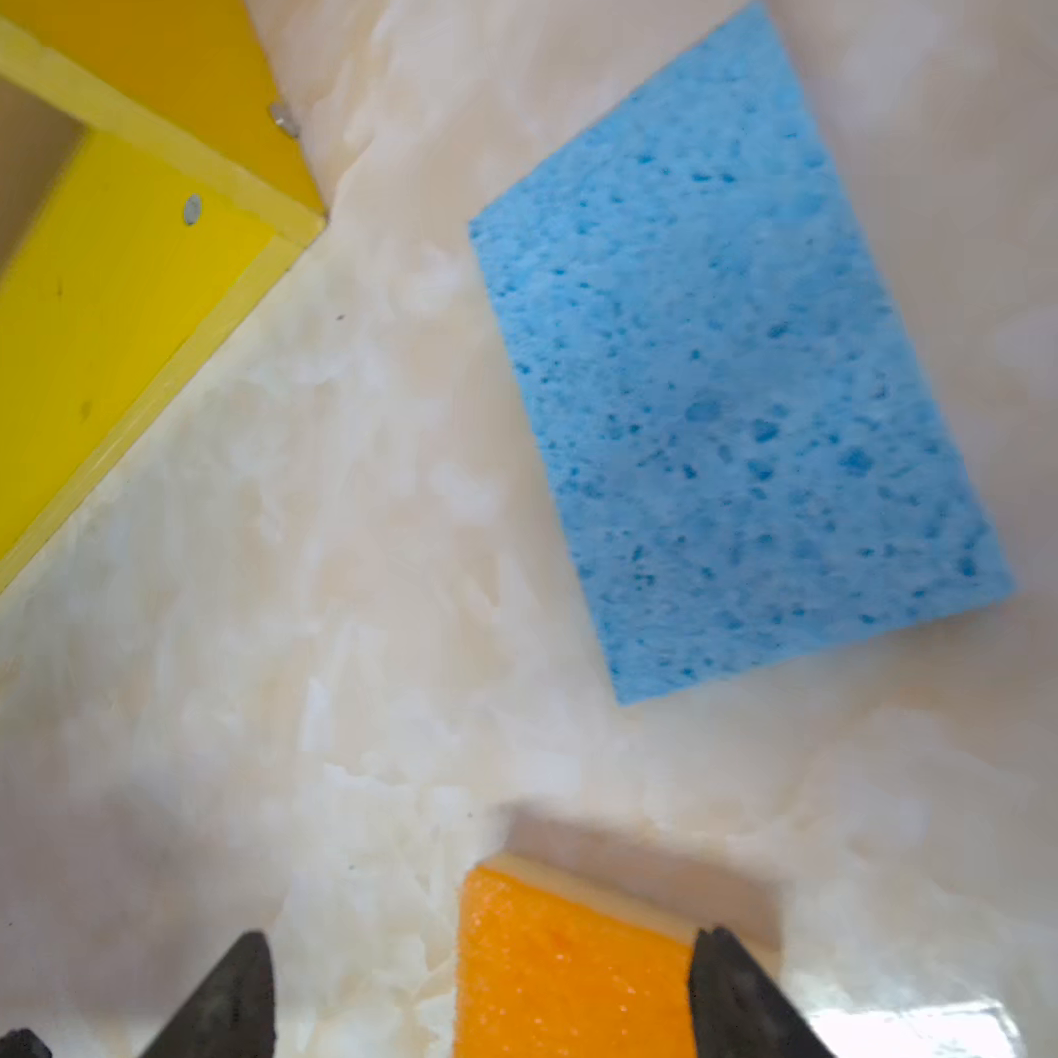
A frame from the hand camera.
The blue sponge seen at (x=767, y=505) lies, in relation to the orange sponge seen at (x=574, y=1055), on the right side of it in the image.
The answer for where the orange sponge seen at (x=574, y=1055) is vertically in the image relative to the blue sponge seen at (x=767, y=505) is down.
